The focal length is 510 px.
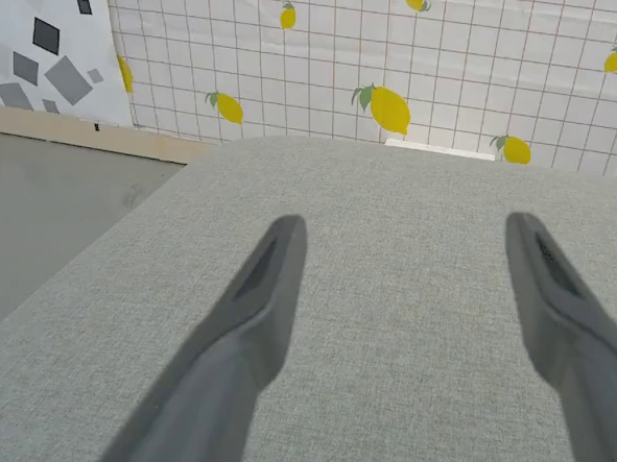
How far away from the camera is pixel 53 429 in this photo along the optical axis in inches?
10.00

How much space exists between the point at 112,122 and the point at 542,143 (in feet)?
3.11

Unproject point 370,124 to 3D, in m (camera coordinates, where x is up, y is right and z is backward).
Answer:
(0.217, 0.125, -1.013)

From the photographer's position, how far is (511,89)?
0.88 m

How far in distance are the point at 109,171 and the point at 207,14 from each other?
0.45 meters

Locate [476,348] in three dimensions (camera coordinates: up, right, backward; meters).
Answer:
(-0.062, 0.089, -0.264)

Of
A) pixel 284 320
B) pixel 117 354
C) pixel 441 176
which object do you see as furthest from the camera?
pixel 441 176

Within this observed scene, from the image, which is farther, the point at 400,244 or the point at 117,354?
the point at 400,244

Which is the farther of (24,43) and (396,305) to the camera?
(24,43)

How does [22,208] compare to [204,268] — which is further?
[22,208]

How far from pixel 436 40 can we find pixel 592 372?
0.91 m

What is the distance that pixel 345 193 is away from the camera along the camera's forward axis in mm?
406

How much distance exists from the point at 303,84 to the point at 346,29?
0.15 metres

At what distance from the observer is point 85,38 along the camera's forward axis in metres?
1.11

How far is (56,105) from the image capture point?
1254mm

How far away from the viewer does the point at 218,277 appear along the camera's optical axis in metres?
0.33

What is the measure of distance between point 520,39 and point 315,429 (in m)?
0.81

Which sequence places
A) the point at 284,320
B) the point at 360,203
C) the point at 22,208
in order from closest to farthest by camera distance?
the point at 284,320 < the point at 360,203 < the point at 22,208

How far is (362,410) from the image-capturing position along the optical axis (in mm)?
243

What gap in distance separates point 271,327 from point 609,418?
5.1 centimetres

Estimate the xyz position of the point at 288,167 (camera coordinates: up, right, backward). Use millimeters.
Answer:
(58, -17, -458)

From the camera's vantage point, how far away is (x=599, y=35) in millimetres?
782

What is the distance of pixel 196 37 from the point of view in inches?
40.52
